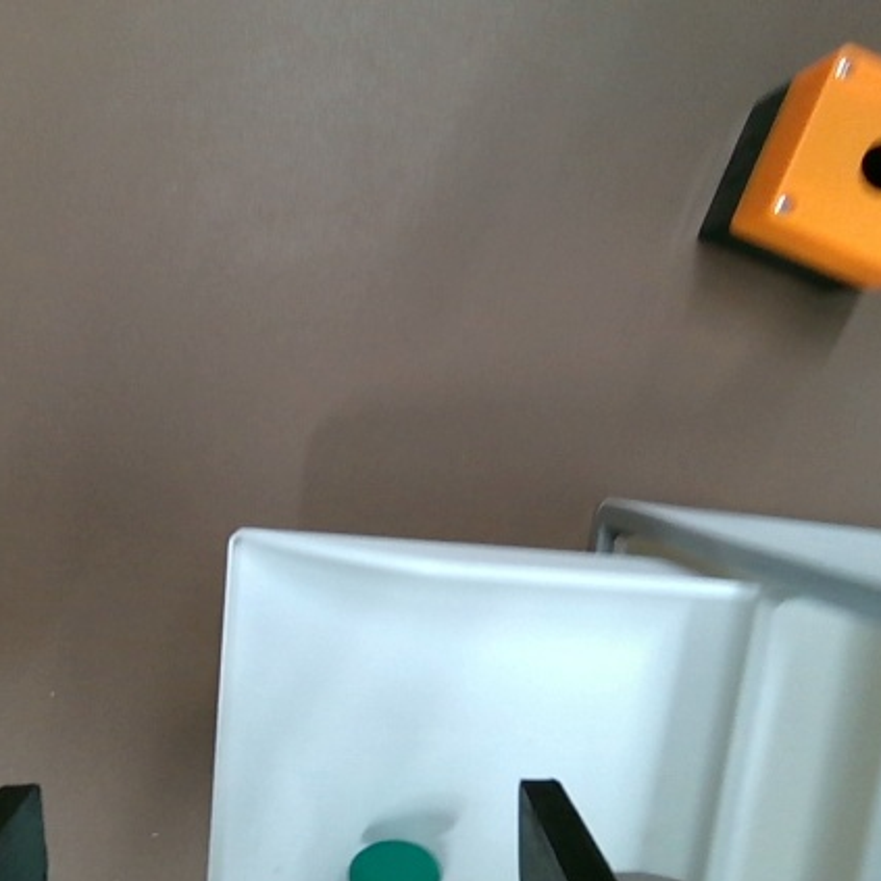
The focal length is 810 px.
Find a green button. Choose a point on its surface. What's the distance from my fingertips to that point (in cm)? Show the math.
Where the fingertips would meet: pixel (280, 796), depth: about 16.4 cm
Green button: pixel (396, 873), depth: about 33.6 cm
Ahead = object depth - fingertip depth = 33.6 - 16.4 = 17.2 cm
Right of the fingertips: about 3.7 cm
Down from the fingertips: about 9.5 cm
Total distance = sqrt(ahead^2 + right^2 + down^2) = sqrt(17.2^2 + 3.7^2 + 9.5^2) = 20.0 cm
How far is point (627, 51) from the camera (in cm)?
38.0
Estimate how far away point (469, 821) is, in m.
0.357
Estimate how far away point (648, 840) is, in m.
0.360
